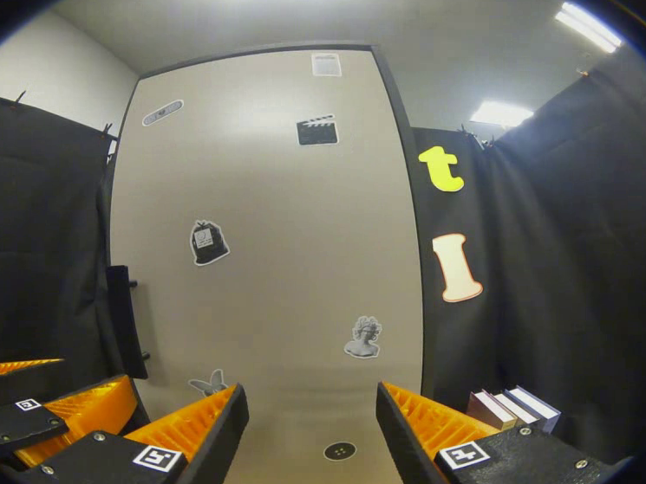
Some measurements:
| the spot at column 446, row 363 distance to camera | 31 in |
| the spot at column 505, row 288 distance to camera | 34 in |
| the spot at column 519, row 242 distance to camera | 34 in |
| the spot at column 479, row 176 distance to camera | 44 in |
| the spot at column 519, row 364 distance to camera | 28 in |
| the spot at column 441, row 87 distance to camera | 67 in |
